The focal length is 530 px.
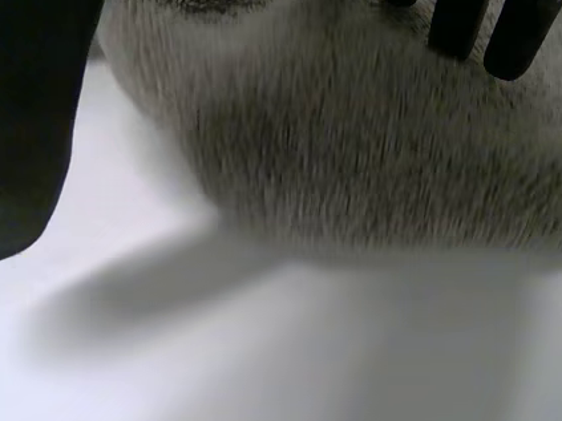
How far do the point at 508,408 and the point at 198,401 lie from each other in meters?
0.111

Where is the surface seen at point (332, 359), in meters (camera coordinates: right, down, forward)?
(0.020, 0.056, 0.199)

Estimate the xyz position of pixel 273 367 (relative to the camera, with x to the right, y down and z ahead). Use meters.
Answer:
(-0.003, 0.058, 0.197)

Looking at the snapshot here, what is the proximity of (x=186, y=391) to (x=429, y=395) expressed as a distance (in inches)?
3.48

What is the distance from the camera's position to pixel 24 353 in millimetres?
200

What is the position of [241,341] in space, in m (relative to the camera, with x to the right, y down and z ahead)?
(-0.015, 0.050, 0.202)

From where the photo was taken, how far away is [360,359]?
19.9 cm

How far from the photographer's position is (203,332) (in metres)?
0.204

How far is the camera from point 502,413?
7.35 inches

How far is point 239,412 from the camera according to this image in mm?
189

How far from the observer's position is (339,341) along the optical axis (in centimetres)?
20.3

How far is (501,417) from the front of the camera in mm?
186

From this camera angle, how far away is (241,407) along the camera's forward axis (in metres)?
0.190

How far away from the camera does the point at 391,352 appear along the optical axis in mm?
200
